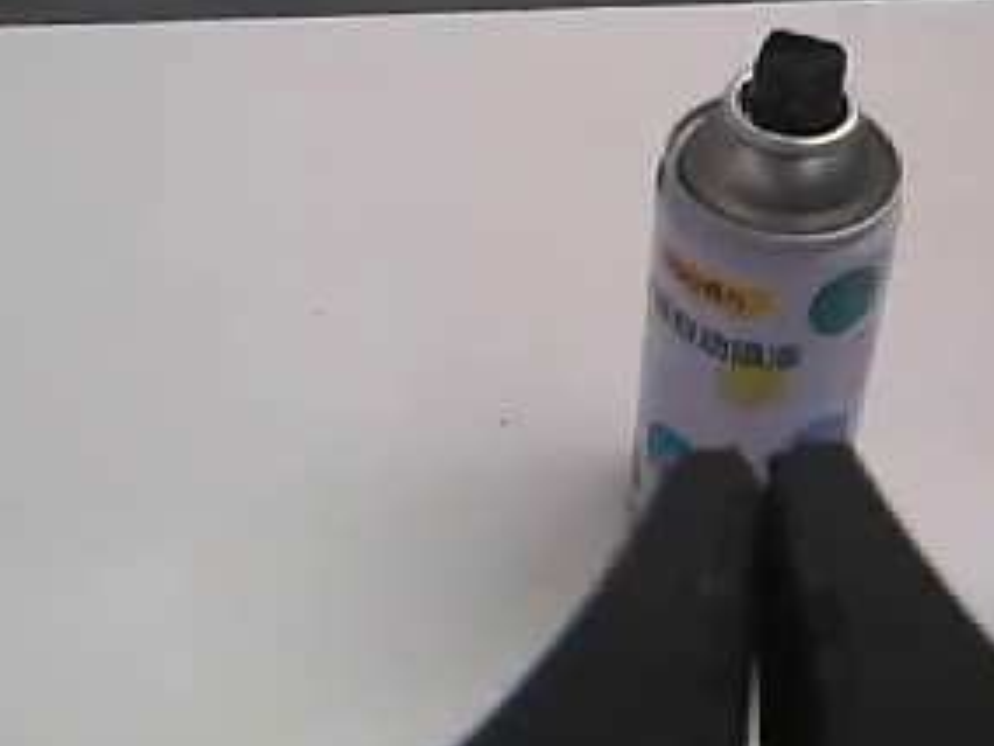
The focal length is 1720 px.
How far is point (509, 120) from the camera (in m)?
0.626
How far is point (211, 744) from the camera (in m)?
0.426
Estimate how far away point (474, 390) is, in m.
0.523
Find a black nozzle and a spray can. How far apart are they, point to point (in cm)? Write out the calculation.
Black nozzle: at (796, 99), depth: about 38.5 cm
Spray can: at (778, 180), depth: about 38.9 cm
Offset in the image plane: about 1.8 cm
Depth offset = 38.9 - 38.5 = 0.4 cm
Total distance = sqrt(offset in the image plane^2 + depth offset^2) = sqrt(1.8^2 + 0.4^2) = 1.8 cm
